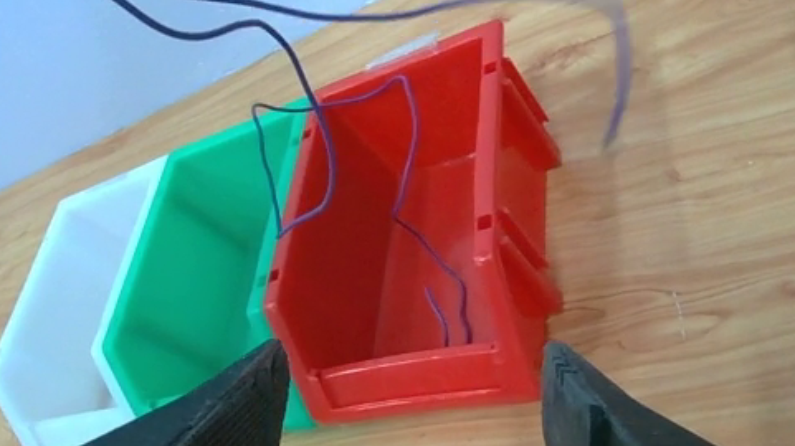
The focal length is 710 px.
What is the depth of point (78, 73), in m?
0.663
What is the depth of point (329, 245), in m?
0.373
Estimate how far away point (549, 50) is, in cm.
43.9
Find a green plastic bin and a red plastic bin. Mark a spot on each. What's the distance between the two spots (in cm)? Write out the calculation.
Green plastic bin: pixel (185, 324), depth ~ 43.3 cm
Red plastic bin: pixel (376, 369), depth ~ 32.5 cm
Difference in the image plane ~ 12.7 cm
Depth difference = 43.3 - 32.5 = 10.8 cm
Distance = sqrt(difference in the image plane**2 + depth difference**2) = sqrt(12.7**2 + 10.8**2) = 16.7 cm
